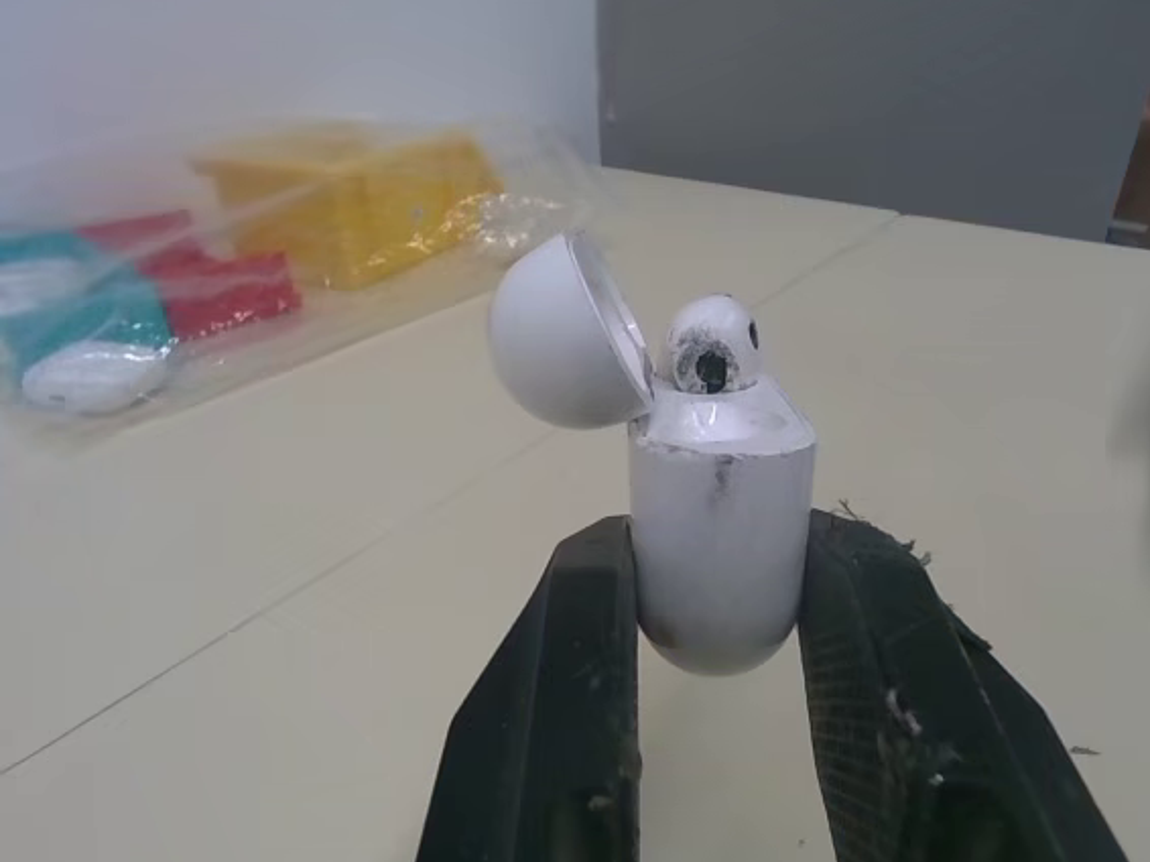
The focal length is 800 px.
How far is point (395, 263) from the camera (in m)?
0.50
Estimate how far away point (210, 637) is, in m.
0.24
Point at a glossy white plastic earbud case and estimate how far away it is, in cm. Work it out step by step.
Position in the image: (720, 444)
Opposite edges: (562, 236), (788, 634)
Apparent span = √((788 - 562)² + (634 - 236)²) = 458 px
True span ≈ 4.7 cm
Depth = focal length × true span / apparent span = 800 × 4.7 / 458 = 8.2 cm
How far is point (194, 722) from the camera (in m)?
0.21
